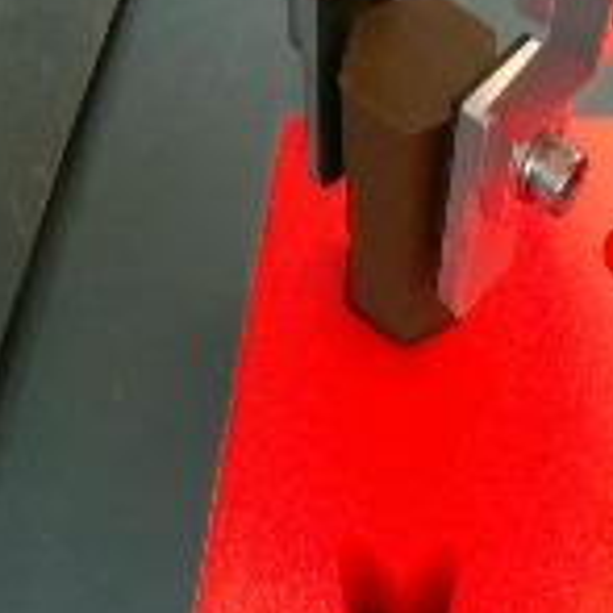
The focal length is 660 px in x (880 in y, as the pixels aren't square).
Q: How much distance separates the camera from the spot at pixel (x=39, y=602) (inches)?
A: 7.6 inches
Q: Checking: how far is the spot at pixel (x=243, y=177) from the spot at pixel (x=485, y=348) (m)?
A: 0.134 metres
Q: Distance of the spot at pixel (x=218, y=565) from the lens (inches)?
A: 5.3 inches
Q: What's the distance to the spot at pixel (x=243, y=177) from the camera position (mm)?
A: 259 millimetres
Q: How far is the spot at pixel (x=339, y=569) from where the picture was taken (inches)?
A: 5.3 inches
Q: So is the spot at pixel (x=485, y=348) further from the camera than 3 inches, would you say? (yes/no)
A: Yes
